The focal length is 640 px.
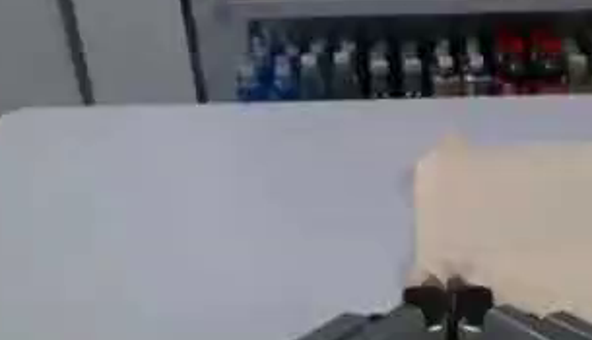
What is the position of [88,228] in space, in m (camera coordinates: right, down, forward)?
(-0.133, 0.037, 0.451)

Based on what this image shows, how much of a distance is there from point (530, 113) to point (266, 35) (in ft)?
3.772

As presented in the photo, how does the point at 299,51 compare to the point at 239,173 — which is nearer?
the point at 239,173

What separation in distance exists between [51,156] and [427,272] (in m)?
0.346

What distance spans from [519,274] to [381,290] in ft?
0.257

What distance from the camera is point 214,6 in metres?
1.375

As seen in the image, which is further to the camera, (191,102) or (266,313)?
(191,102)

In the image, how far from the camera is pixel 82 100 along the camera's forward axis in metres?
2.220

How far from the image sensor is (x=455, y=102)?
0.586 meters

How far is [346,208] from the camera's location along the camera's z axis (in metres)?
0.436

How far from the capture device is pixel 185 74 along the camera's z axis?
214.0 cm

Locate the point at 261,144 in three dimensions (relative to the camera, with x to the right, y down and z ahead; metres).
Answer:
(-0.026, -0.021, 0.544)

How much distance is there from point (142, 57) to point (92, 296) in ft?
6.028

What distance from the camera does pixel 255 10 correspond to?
1.356 metres

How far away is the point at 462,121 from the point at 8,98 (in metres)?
2.040

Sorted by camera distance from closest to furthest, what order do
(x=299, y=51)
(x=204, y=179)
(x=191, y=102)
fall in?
1. (x=204, y=179)
2. (x=299, y=51)
3. (x=191, y=102)

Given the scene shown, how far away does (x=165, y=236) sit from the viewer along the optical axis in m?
0.433

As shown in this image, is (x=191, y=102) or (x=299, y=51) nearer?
(x=299, y=51)

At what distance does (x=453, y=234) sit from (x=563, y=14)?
1.200m

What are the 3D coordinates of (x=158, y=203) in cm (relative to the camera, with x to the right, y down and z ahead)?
(-9.3, 2.2, 47.4)

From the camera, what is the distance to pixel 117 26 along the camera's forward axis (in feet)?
6.885

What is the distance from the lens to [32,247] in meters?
0.437

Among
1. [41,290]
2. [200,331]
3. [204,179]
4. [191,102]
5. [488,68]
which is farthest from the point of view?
[191,102]
